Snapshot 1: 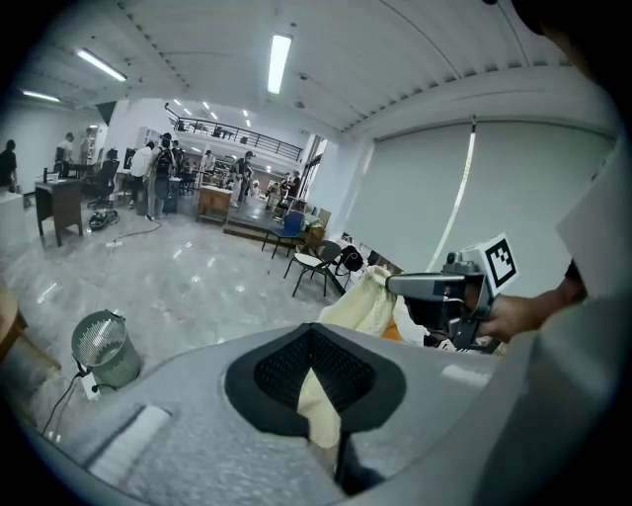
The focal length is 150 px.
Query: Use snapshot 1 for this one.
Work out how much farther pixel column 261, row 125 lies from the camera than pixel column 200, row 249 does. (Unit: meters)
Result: 1.80 m
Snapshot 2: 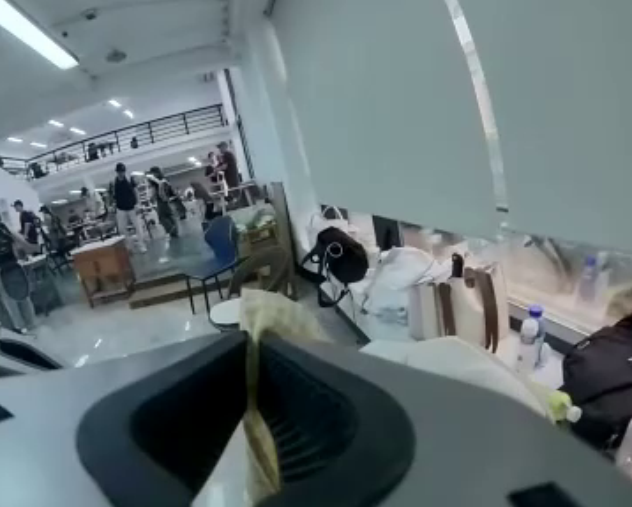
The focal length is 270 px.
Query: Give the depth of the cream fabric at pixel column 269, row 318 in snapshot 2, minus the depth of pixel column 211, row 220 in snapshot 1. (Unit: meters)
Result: -2.81 m
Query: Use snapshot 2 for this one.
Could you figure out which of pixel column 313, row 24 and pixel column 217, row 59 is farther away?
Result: pixel column 217, row 59
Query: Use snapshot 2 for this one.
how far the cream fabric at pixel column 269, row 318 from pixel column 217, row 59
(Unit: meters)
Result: 3.63 m
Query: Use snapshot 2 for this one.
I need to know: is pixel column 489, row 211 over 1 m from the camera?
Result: no
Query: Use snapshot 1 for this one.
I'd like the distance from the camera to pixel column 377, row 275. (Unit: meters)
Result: 0.20 m
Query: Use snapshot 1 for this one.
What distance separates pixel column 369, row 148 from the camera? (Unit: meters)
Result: 2.31 m
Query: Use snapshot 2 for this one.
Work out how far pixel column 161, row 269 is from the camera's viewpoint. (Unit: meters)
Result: 3.08 m
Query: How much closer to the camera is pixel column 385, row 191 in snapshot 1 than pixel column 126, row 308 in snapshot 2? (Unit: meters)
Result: 0.63 m
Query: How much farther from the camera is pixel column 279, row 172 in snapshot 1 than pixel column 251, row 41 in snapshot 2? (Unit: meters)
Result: 2.47 m
